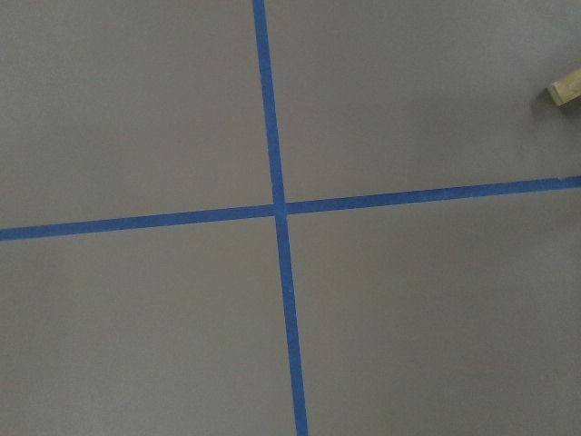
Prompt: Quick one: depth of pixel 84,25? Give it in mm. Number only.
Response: 355

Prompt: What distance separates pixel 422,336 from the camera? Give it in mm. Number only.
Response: 353

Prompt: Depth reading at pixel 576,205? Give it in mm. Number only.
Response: 352

